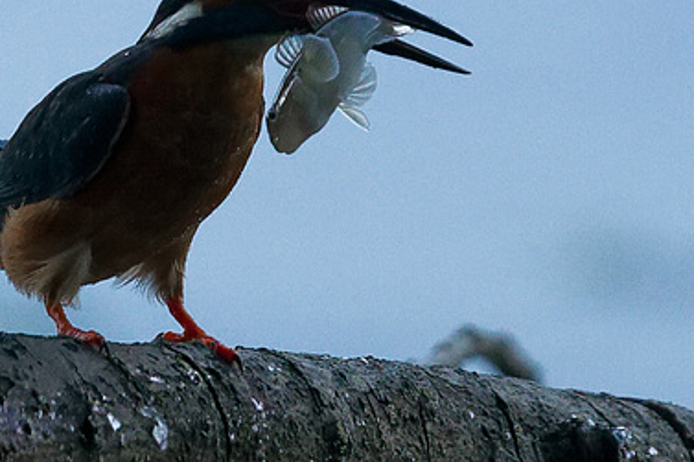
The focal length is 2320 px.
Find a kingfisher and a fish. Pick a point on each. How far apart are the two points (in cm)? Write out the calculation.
Kingfisher: pixel (146, 129), depth ≈ 59.8 cm
Fish: pixel (326, 74), depth ≈ 55.3 cm
Offset across the image ≈ 4.8 cm
Depth offset = 59.8 − 55.3 = 4.5 cm
Straight-line distance = √(offset across the image² + depth offset²) = √(4.8² + 4.5²) = 6.6 cm
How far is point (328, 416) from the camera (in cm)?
48.3
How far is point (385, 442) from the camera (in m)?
0.487
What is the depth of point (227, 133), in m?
0.601
